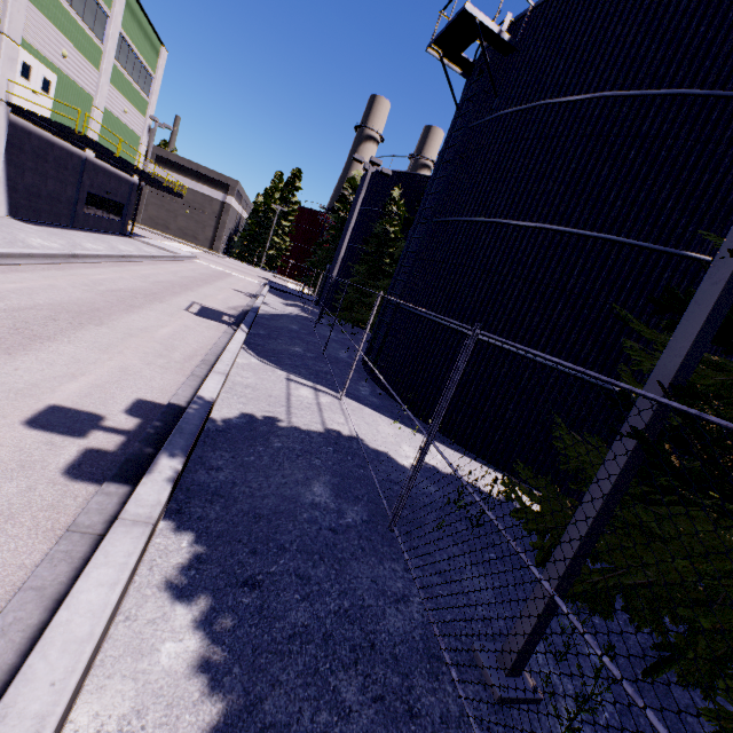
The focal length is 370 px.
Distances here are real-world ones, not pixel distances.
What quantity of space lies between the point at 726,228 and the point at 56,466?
11988 millimetres

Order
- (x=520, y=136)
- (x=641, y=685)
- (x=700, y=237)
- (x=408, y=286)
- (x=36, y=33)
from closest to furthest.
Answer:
(x=641, y=685), (x=700, y=237), (x=520, y=136), (x=408, y=286), (x=36, y=33)

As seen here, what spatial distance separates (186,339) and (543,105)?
1164 centimetres

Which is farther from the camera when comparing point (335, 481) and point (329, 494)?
point (335, 481)

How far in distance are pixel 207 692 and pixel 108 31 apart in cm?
3302

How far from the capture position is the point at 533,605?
3508 mm

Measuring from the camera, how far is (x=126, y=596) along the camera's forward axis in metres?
3.40

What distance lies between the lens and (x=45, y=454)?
4.44m

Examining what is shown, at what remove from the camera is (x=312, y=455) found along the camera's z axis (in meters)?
6.68

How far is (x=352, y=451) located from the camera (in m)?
7.30

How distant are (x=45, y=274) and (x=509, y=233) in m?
14.4

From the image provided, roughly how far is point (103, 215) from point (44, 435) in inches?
1240

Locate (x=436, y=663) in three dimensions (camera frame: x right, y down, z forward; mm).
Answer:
(678, 2862, 3529)

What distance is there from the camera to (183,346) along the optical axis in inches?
396

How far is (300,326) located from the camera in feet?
64.1

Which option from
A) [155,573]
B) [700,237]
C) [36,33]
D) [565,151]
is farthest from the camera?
[36,33]

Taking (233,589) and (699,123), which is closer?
(233,589)

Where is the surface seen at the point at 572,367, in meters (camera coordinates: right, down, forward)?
(1.75, 0.00, 3.13)

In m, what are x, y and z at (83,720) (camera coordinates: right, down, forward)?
(-1.94, 2.43, 2.51)

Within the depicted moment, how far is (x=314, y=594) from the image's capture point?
155 inches

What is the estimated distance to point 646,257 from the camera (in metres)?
7.96

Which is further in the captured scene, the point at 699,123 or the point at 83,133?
the point at 83,133

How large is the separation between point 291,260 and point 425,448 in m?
58.5
